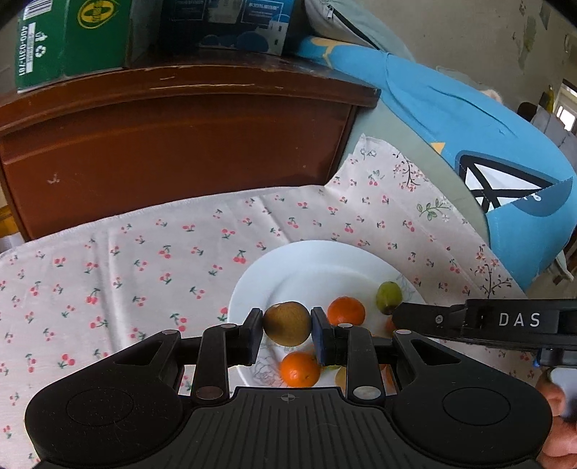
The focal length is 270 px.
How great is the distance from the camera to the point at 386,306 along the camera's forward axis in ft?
0.799

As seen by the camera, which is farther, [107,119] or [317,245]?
[317,245]

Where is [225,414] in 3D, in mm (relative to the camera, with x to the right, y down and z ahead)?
(-15, 38, 53)

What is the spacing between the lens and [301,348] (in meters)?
0.211

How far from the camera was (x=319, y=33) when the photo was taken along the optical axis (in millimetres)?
386

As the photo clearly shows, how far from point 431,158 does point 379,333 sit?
0.208 metres

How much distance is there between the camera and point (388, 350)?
90mm

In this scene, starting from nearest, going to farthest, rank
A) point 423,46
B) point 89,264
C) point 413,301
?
point 89,264 < point 413,301 < point 423,46

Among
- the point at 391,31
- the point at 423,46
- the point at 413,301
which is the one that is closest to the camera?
the point at 413,301

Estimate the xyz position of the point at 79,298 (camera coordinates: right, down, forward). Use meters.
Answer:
(-0.194, 0.045, 0.189)

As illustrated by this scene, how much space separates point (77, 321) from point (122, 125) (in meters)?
0.183

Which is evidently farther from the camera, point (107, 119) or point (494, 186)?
point (494, 186)

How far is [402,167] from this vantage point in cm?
30.8

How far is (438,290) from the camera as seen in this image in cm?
29.5

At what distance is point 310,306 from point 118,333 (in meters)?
0.174

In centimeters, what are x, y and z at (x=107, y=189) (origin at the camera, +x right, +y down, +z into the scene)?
(-19.6, -6.4, 23.7)

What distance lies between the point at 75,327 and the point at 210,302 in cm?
13.0

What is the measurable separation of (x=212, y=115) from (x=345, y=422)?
27.7cm

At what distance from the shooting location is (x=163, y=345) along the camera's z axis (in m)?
0.084

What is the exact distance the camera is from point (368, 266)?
28.9 centimetres

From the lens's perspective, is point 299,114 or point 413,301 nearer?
point 413,301

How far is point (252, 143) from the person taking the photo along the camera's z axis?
11.69 inches

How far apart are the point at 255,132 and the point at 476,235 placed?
275mm
